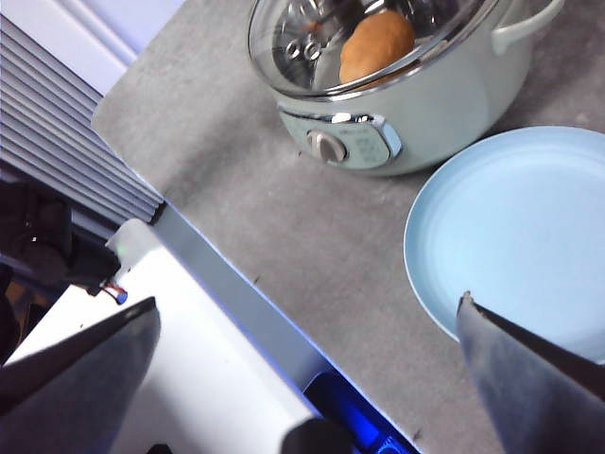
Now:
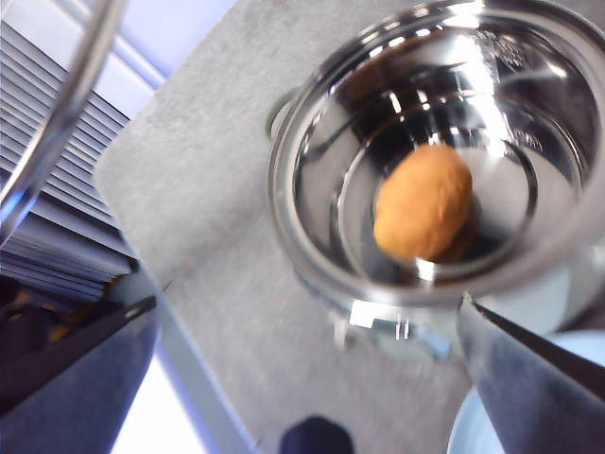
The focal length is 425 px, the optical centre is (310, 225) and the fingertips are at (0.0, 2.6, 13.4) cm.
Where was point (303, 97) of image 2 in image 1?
out of view
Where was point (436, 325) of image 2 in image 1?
[387, 115]
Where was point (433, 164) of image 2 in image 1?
[382, 18]
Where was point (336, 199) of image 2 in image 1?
[312, 66]
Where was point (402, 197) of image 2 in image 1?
[360, 43]
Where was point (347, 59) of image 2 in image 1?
out of view
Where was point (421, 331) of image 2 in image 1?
[377, 124]
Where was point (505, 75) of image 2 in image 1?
out of view
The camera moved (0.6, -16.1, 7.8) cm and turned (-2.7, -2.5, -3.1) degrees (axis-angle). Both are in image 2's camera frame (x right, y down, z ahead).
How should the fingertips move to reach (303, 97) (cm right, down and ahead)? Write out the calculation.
Match in image 1: out of view, so can't triangulate
Depth by eye ≈ 34.6 cm
Right of the camera = (x − centre x) × depth ÷ focal length = (303 − 310) × 34.6 ÷ 425 = -0.6 cm
Down from the camera = (y − centre y) × depth ÷ focal length = (97 − 225) × 34.6 ÷ 425 = -10.4 cm
Offset = (right, down, depth) − fingertips = (-0.6, -10.4, 34.6) − (0.0, 2.6, 13.4) = (-0.6, -13.0, 21.2) cm
Between the fingers? no
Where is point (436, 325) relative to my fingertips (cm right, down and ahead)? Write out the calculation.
Match in image 1: (387, 115)
Lens distortion: small
Without the rotation = (387, 115) rotated by (2.7, 2.5, 3.1) degrees = (414, 97)
Parallax in y = 97 − 325 = -228 px
Pixels from centre = 97 − 225 = -128 px
Depth = (focal length × move down − pixels from centre × move ahead) ÷ parallax = (425 × (-16.1) − (-128) × 7.8) ÷ (-228) = (-6842.5 − (-998.4)) ÷ (-228) = -5844.1 ÷ (-228) = 25.6 cm
Right of the camera = (x − centre x) × depth ÷ focal length = (436 − 310) × 25.6 ÷ 425 = 7.6 cm
Down from the camera = (y − centre y) × depth ÷ focal length = (325 − 225) × 25.6 ÷ 425 = 6.0 cm
Offset = (right, down, depth) − fingertips = (7.6, 6.0, 25.6) − (0.0, 2.6, 13.4) = (7.6, 3.4, 12.2) cm
Between the fingers? no
